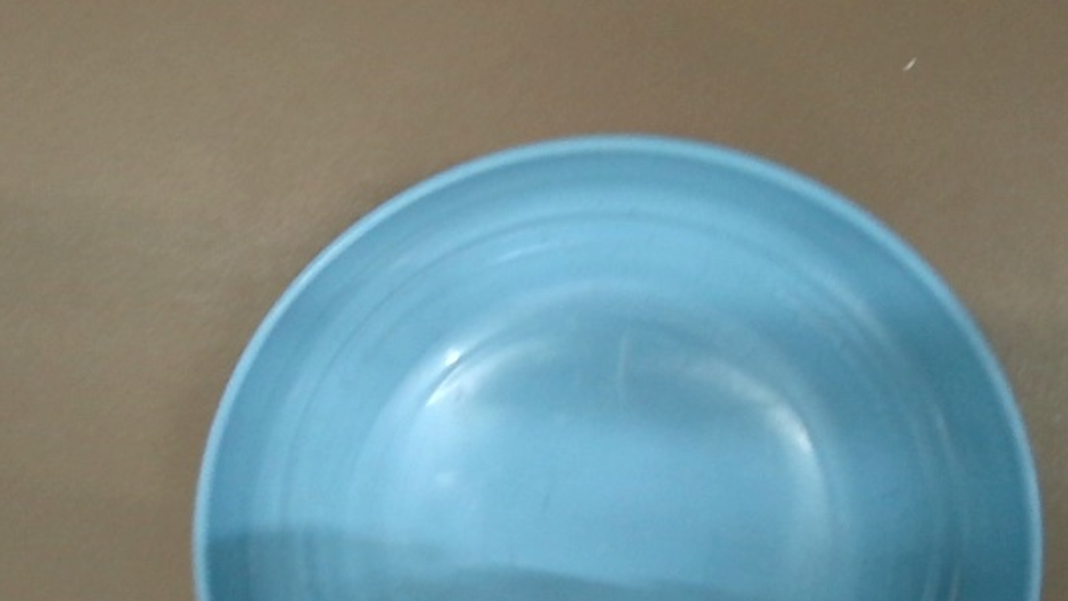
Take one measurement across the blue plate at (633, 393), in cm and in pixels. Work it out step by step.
Actual span ≈ 19.0 cm
Opposite edges: (222, 400), (1039, 522)
Span in pixels = √((1039 - 222)² + (522 - 400)²) = 826 px
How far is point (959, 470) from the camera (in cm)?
18.2
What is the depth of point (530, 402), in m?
0.199
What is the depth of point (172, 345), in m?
0.203
